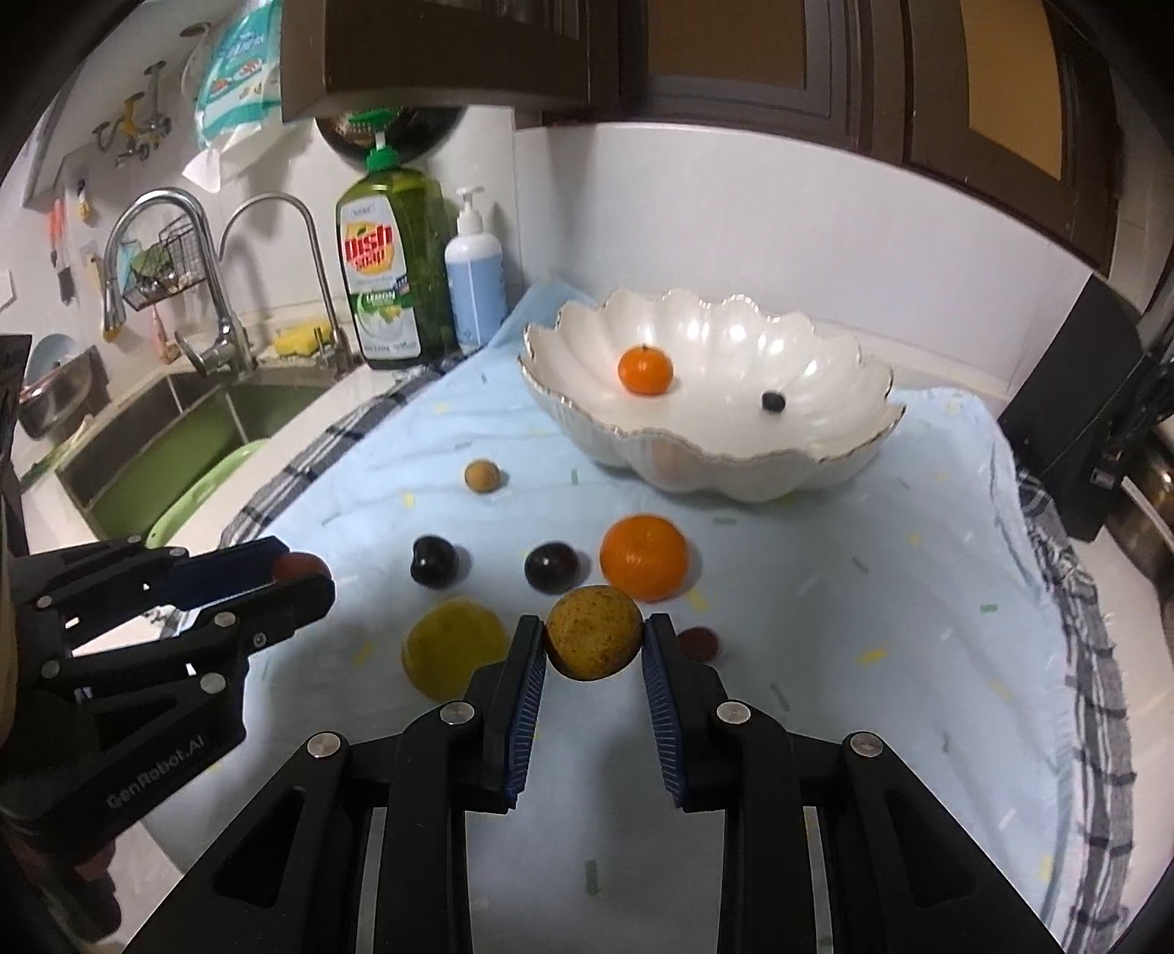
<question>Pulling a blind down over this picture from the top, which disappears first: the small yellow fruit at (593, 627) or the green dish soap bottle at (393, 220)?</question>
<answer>the green dish soap bottle</answer>
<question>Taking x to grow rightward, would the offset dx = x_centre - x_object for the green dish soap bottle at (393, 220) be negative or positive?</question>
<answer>positive</answer>
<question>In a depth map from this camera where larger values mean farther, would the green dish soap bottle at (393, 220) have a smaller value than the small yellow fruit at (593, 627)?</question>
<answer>no</answer>
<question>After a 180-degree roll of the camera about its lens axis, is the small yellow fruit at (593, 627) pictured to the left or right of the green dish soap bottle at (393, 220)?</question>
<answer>left</answer>
